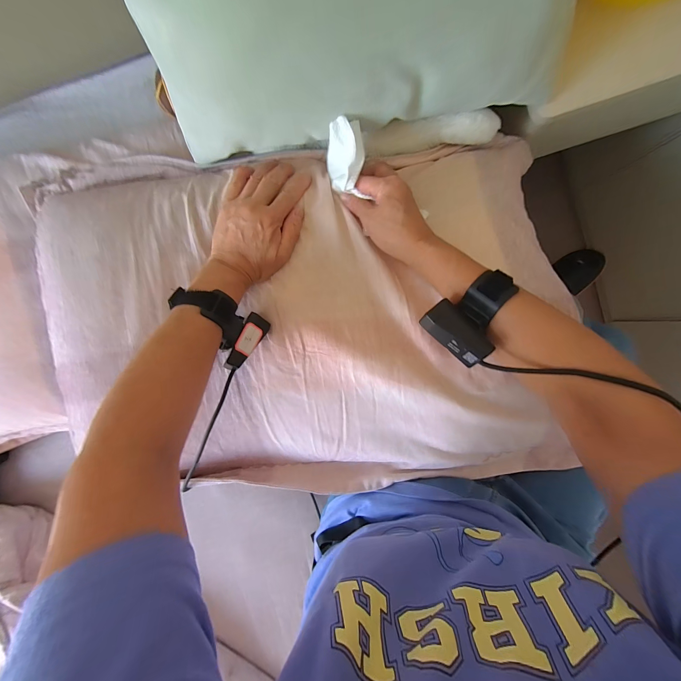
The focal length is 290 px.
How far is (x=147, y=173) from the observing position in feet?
1.306

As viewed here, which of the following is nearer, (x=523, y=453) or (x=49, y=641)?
(x=49, y=641)

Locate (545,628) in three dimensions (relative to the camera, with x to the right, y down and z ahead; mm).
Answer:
(125, 176, 177)

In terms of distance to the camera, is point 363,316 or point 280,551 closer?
point 363,316

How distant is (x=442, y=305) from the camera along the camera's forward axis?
289mm

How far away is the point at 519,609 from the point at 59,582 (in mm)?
266

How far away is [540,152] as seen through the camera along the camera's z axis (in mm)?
895

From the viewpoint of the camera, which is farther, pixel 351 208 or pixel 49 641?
pixel 351 208

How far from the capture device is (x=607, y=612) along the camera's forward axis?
0.548 feet

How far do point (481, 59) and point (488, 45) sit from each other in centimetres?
1.2

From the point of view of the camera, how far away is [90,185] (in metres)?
0.396

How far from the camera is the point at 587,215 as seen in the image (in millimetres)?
895

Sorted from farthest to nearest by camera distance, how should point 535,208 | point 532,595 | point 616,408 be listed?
point 535,208
point 616,408
point 532,595

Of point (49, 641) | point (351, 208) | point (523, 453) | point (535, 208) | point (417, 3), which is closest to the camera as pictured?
point (49, 641)

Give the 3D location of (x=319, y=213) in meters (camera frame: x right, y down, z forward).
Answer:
(-0.026, -0.159, 0.364)

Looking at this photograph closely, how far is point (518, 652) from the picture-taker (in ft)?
0.540

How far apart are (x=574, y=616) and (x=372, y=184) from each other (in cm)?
39.8

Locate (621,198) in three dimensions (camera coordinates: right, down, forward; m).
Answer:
(0.780, -0.394, 0.804)

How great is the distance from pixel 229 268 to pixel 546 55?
42.3 centimetres

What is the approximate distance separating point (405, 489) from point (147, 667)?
0.989 feet

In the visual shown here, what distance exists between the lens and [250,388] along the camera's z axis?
379mm

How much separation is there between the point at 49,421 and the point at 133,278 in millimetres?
305

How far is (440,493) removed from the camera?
36.9 centimetres
